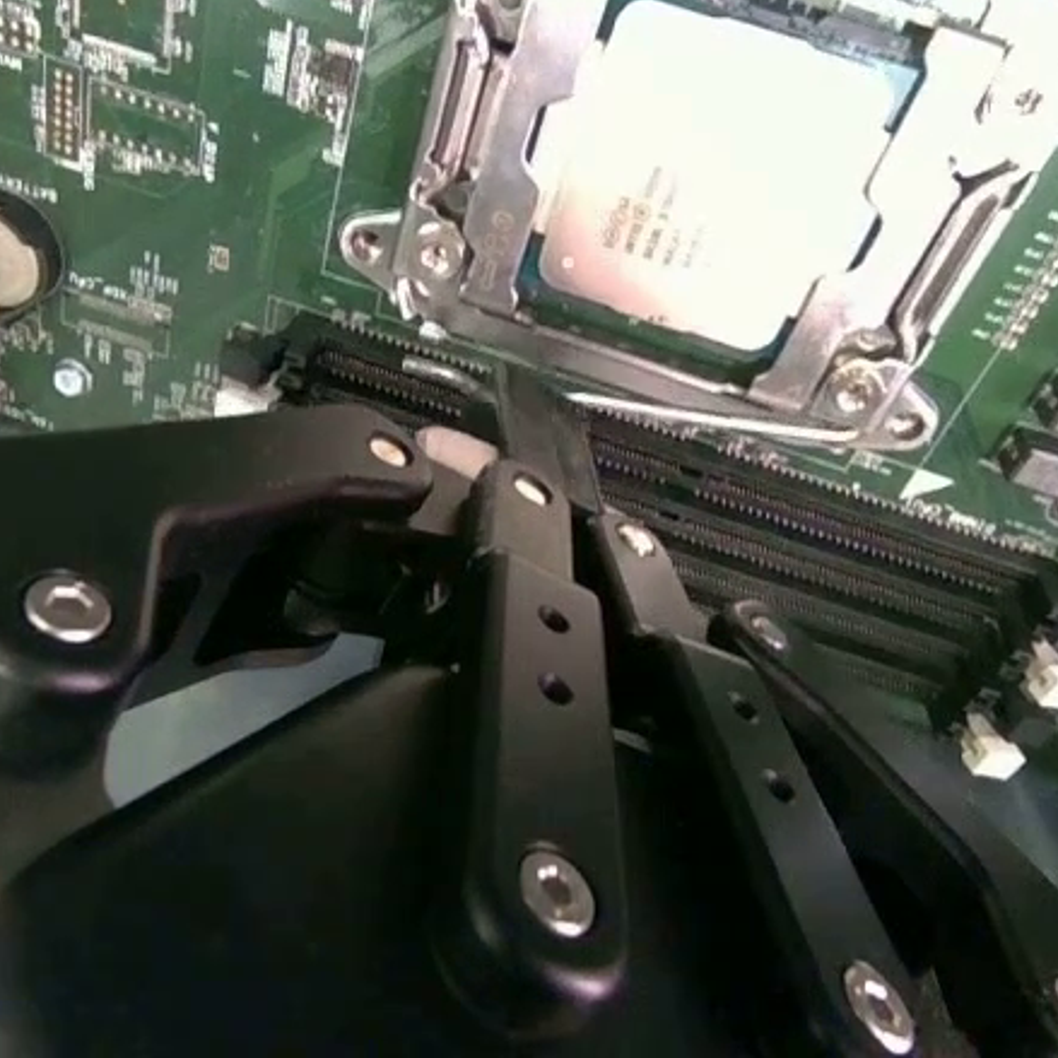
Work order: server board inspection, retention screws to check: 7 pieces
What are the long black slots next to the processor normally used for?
They are used to hold memory modules.
Distance between the socket at 415,239 and the item at 943,290 please
In centimeters, please.
8.1
Could a parallel gripper set to 8.5 cm close around the cpu at 714,155?
yep
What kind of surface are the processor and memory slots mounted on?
A computer circuit board
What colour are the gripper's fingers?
The gripper's fingers are black.
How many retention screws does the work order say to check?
The work order says to check 7 retention screws.
How far does the socket at 415,239 lie from the point of view of this shot in centimeters?
15.3
